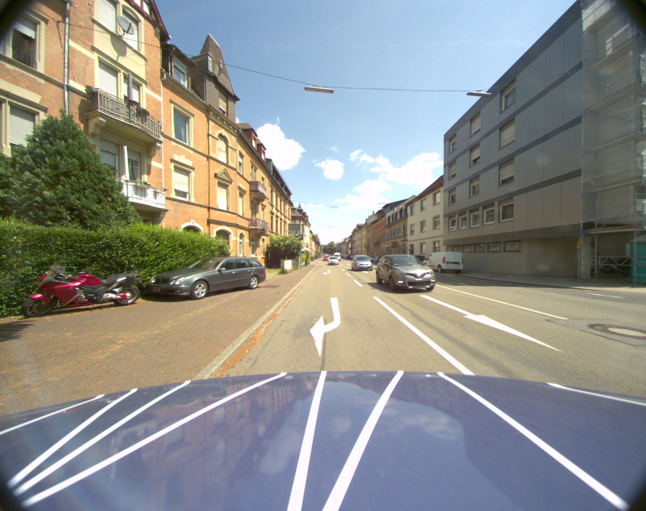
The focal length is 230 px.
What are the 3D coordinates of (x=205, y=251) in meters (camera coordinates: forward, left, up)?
(10.14, 5.29, 0.31)

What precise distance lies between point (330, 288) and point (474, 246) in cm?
1642

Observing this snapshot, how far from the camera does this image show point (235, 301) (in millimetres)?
8066

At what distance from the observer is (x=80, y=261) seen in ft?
20.4

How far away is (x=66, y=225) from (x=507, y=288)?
1684cm

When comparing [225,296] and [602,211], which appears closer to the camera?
[225,296]

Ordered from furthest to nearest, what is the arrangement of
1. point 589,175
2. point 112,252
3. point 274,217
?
point 274,217 > point 589,175 > point 112,252

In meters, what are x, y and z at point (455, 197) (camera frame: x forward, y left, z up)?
(23.48, -13.60, 6.26)

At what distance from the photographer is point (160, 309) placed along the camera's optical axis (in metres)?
6.87

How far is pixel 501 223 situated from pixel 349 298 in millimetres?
15227

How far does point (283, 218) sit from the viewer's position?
34.7 m

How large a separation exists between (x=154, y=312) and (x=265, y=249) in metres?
19.3

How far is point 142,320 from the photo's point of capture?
566 cm

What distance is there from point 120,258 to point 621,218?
19711 millimetres

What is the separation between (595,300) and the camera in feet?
25.2

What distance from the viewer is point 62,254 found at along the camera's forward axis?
5878mm

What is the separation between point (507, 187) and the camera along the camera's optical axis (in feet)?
53.4

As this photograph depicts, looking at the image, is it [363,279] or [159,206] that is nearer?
[159,206]

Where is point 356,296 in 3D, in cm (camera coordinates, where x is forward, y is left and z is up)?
(935, -134, -156)

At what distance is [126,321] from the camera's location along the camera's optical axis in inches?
219

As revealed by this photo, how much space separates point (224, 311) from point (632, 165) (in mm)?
17947

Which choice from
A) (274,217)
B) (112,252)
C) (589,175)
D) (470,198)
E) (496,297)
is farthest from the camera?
(274,217)
